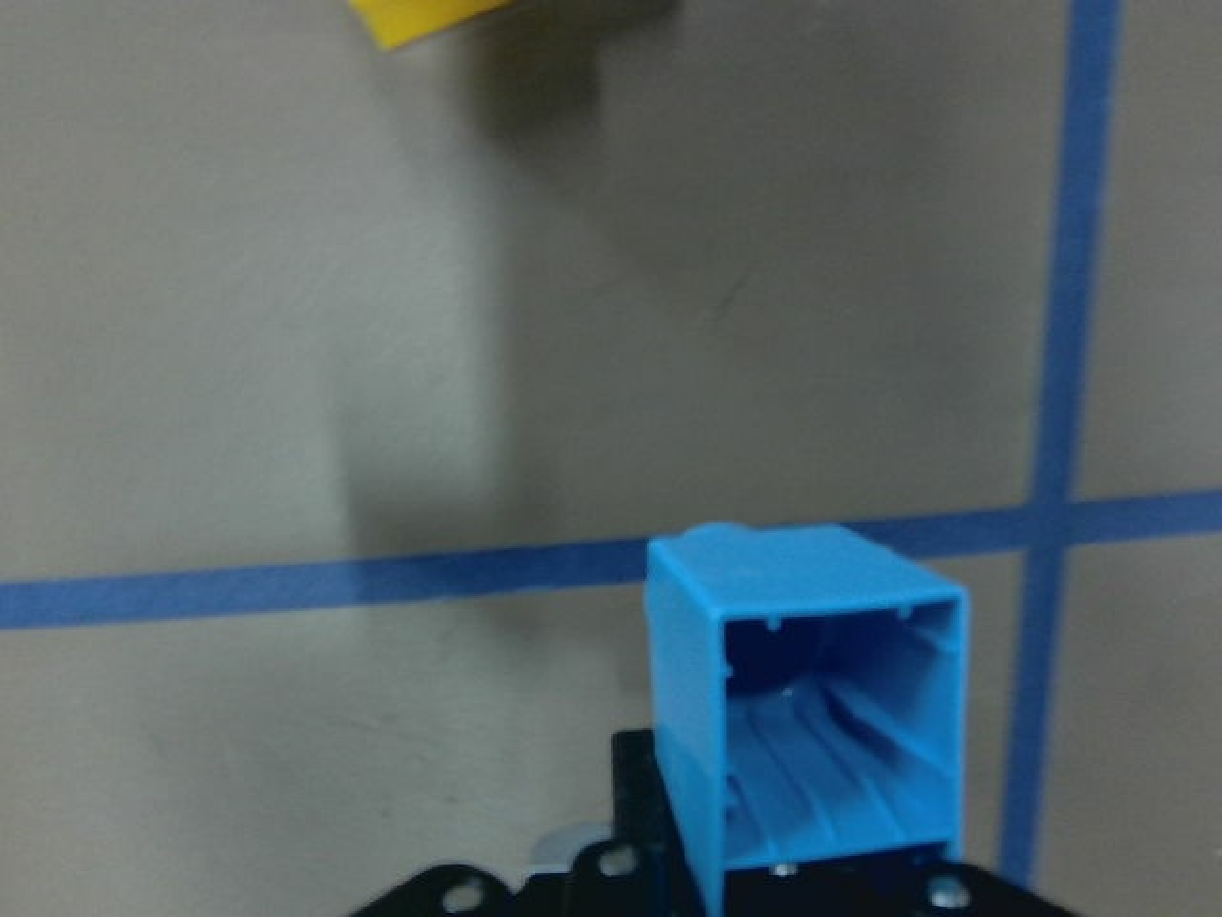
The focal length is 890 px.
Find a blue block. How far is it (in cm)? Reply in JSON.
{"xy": [808, 650], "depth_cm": 15.1}
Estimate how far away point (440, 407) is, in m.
0.174
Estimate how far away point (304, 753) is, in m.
0.186
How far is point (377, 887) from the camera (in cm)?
19.4
